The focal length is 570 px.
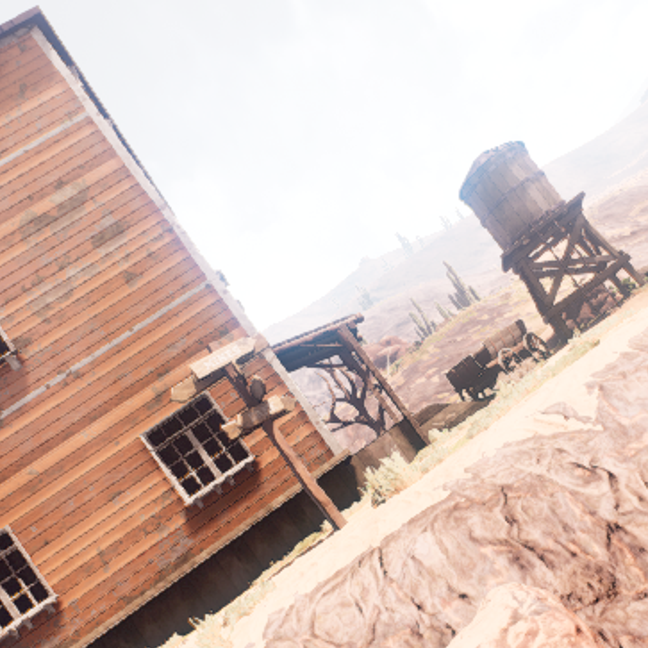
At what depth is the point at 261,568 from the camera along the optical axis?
9.78m

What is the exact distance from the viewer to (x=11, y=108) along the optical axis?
40.3 ft

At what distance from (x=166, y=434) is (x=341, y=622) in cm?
662

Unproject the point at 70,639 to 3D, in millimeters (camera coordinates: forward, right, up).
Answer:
(9542, -4227, -5355)

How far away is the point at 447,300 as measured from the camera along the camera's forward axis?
66884 mm

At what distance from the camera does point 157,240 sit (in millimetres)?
11451

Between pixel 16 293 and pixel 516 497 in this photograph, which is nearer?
pixel 516 497

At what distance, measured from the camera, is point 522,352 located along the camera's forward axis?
1752cm

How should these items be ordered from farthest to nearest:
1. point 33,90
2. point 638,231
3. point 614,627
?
point 638,231, point 33,90, point 614,627

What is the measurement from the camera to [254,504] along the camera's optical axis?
394 inches

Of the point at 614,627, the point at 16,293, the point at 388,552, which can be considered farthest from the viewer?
the point at 16,293

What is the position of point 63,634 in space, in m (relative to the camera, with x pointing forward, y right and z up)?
(9.56, -4.34, -5.26)

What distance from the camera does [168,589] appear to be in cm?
977

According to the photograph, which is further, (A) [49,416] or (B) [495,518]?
(A) [49,416]

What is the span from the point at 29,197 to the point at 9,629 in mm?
7624

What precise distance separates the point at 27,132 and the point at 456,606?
11689mm

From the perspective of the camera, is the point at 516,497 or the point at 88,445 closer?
the point at 516,497

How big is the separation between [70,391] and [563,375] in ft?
28.0

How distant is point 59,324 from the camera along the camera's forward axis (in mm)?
11072

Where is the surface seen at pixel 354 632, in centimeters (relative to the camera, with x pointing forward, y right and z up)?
(440, 25, -256)

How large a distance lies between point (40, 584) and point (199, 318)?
17.6 ft

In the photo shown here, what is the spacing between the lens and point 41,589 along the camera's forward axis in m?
9.96

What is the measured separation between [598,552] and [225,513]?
290 inches
